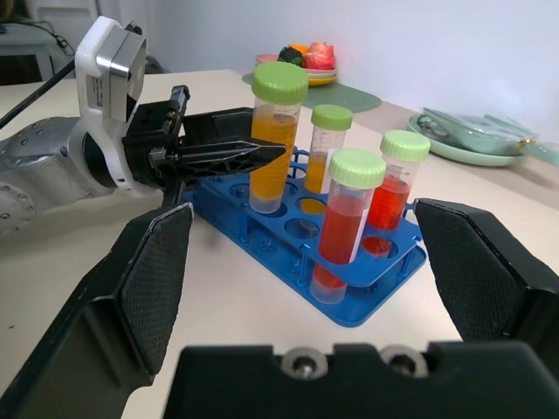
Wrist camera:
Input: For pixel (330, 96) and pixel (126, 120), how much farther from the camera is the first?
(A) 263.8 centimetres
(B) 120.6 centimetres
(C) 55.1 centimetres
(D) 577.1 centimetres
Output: (C)
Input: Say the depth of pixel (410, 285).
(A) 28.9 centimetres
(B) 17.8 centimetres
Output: (A)
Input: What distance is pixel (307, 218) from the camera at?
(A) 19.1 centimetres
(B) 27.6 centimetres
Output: (B)
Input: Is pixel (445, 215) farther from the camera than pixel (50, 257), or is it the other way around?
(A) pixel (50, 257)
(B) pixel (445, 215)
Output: (A)
